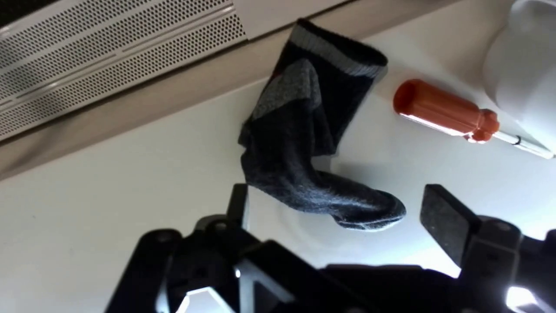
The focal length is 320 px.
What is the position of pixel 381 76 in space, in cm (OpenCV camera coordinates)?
(7.8, -6.2, 24.5)

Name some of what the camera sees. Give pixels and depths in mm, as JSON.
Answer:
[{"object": "windowsill", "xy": [130, 182], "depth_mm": 284}]

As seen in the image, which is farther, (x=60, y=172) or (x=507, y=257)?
(x=60, y=172)

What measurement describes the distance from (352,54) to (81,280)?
1.190 ft

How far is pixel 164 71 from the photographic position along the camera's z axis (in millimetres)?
407

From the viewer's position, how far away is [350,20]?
1.033ft

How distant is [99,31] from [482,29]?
39.3 cm

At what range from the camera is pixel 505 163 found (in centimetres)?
28.9

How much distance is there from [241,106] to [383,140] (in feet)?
0.41

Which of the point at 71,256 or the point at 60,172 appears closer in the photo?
the point at 60,172

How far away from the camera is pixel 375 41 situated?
232 millimetres

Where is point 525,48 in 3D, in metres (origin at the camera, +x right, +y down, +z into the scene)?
(0.154, -0.068, 0.199)

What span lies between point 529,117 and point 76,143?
0.36 meters

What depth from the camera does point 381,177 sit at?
29.2 centimetres

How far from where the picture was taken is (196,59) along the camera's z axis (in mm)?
405

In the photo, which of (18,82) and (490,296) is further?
(18,82)

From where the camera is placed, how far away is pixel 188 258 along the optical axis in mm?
109

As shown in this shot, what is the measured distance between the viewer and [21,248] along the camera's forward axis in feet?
1.06
